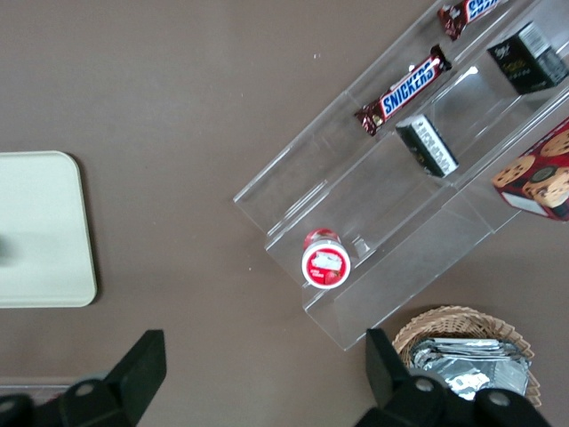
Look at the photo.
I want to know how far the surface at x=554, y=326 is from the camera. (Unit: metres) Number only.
0.565

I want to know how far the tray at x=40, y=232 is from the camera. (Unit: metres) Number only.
0.572

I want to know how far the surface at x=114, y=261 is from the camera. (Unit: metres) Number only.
0.578

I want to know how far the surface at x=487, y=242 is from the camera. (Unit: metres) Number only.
0.544

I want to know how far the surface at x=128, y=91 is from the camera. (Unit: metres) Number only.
0.524

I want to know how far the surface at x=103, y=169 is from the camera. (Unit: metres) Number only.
0.549

